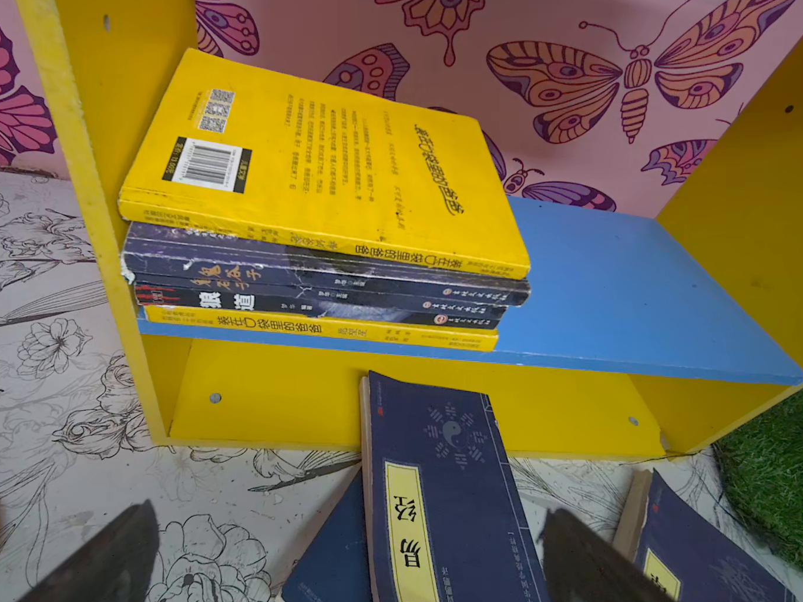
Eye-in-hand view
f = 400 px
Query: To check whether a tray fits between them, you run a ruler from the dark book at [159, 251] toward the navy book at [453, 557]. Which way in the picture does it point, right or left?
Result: right
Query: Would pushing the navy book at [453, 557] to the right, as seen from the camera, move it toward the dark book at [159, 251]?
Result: no
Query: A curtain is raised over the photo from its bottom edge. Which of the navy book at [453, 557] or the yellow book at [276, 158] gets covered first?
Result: the navy book
